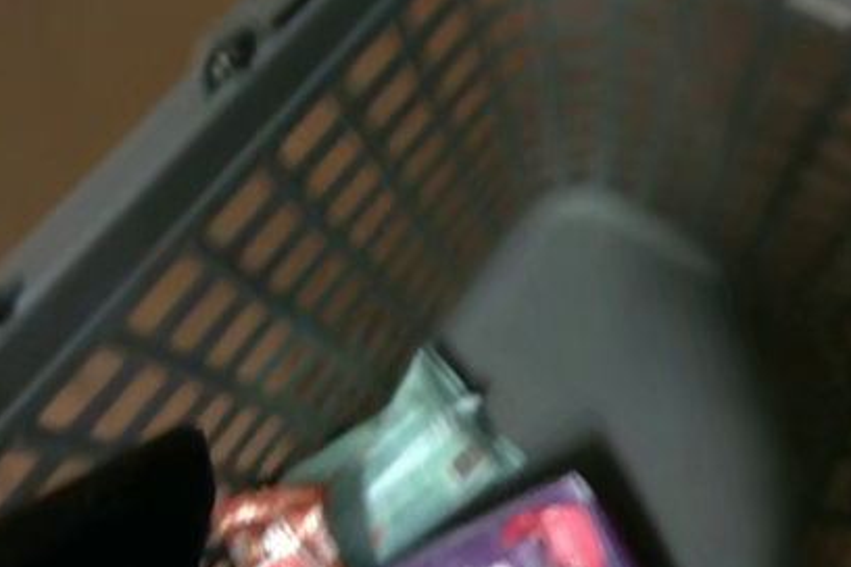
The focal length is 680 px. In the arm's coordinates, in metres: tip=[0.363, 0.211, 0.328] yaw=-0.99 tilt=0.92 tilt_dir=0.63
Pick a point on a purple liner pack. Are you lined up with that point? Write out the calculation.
Purple liner pack: pixel (539, 549)
Going straight down, the gripper lands at: (557, 532)
Error right in the picture ≈ -0.009 m
Error up in the picture ≈ -0.008 m
Picture right, in the arm's axes = (cos(yaw), sin(yaw)) = (cos(-0.99), sin(-0.99)) = (0.549, -0.836)
Picture up, in the arm's axes = (-sin(yaw), cos(yaw)) = (0.836, 0.549)
Move = error right × picture right + error up × picture up = -0.009 × (0.549, -0.836) + (-0.008) × (0.836, 0.549) = (-0.012, 0.003) m
Goal = tip + move = (0.363, 0.211) + (-0.012, 0.003) = (0.351, 0.214) m
Distance to move = √((-0.012)² + 0.003²) = 0.012 m
Lined up (within 0.02 m)? 0.012 < 0.02, so yes
